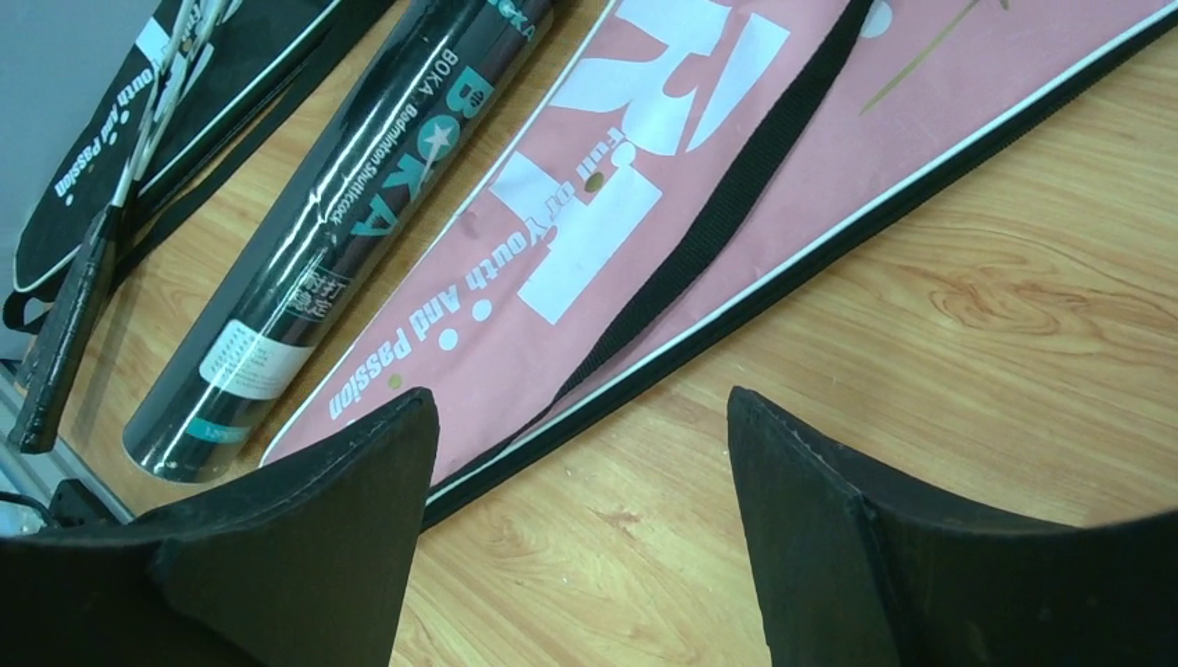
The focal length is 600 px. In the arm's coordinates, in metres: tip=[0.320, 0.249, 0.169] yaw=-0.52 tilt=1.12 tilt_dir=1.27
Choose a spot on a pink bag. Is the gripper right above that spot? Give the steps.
Pink bag: at (582, 278)
Spot straight below the gripper: (705, 424)
Offset right in the image ≈ -0.049 m
Offset up in the image ≈ 0.070 m
Image right, in the arm's axes = (cos(yaw), sin(yaw)) = (cos(-0.52), sin(-0.52)) = (0.868, -0.497)
Image up, in the arm's axes = (-sin(yaw), cos(yaw)) = (0.497, 0.868)
Move = offset right × image right + offset up × image up = -0.049 × (0.868, -0.497) + 0.070 × (0.497, 0.868) = (-0.008, 0.085) m
Goal = tip + move = (0.320, 0.249) + (-0.008, 0.085) = (0.312, 0.334) m
Distance to move = √((-0.008)² + 0.085²) = 0.085 m
Lined up (within 0.02 m)? 0.085 ≥ 0.02, so no
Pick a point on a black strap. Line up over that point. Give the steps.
Black strap: at (750, 173)
Spot straight below the gripper: (705, 424)
Offset right in the image ≈ 0.033 m
Offset up in the image ≈ 0.110 m
Image right, in the arm's axes = (cos(yaw), sin(yaw)) = (cos(-0.52), sin(-0.52)) = (0.868, -0.497)
Image up, in the arm's axes = (-sin(yaw), cos(yaw)) = (0.497, 0.868)
Move = offset right × image right + offset up × image up = 0.033 × (0.868, -0.497) + 0.110 × (0.497, 0.868) = (0.083, 0.079) m
Goal = tip + move = (0.320, 0.249) + (0.083, 0.079) = (0.403, 0.328) m
Distance to move = √(0.083² + 0.079²) = 0.115 m
Lined up before moving (within 0.02 m)? 0.115 ≥ 0.02, so no
